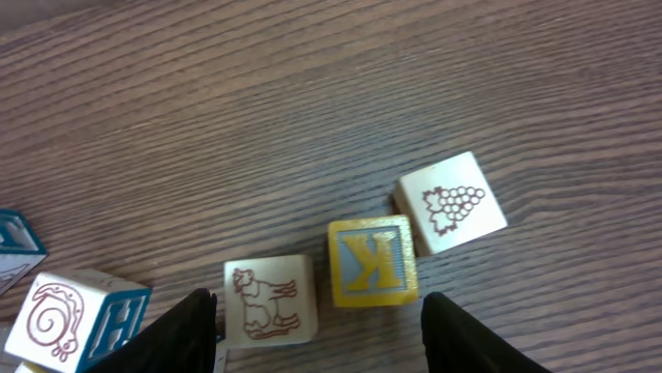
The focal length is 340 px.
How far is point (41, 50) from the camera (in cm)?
19.2
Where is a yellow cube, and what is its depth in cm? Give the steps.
Position in the image: (372, 262)
Edge pixels: (369, 218), (376, 306)
Span in pixels = √((376 - 369)² + (306 - 218)²) = 88 px
Actual span ≈ 3.0 cm
Depth = focal length × actual span / span in pixels = 340 × 3.0 / 88 = 11.6 cm
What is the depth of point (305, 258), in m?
0.124
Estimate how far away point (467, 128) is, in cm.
15.8
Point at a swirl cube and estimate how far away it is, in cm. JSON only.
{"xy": [52, 315], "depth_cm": 12.4}
